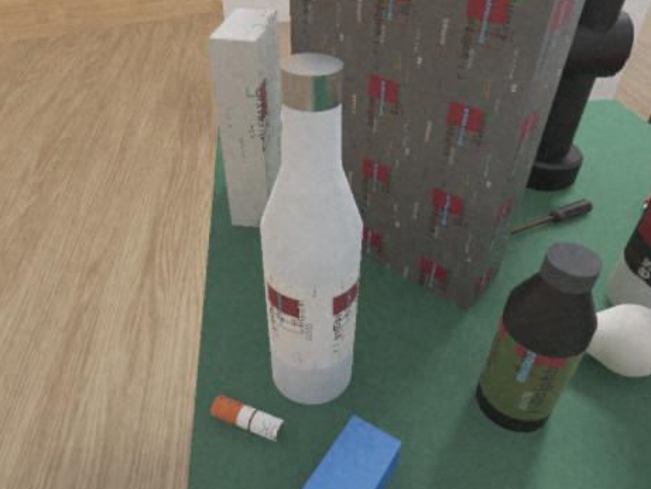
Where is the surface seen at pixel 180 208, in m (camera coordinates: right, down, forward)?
(-0.508, -0.124, 1.781)

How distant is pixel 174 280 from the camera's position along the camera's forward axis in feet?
4.900

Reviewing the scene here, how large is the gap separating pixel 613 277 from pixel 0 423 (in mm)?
1243

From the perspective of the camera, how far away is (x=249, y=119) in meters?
0.451

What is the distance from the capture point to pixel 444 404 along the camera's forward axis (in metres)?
0.362

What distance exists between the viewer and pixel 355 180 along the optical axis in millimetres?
451

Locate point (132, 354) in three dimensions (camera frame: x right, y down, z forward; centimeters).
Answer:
(-48.9, 27.7, 127.9)

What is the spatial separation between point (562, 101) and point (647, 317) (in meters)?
0.272

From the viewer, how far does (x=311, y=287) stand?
0.948 ft

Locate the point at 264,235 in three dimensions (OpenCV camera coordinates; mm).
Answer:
(-34, -5, 287)

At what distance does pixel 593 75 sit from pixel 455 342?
1.068 ft

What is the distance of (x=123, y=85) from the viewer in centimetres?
261.9

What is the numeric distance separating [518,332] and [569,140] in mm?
354

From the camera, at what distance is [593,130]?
2.348 feet

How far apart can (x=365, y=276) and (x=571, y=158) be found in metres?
0.296

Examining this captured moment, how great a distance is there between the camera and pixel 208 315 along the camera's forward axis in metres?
0.427

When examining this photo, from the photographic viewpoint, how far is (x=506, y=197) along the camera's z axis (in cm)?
37.5
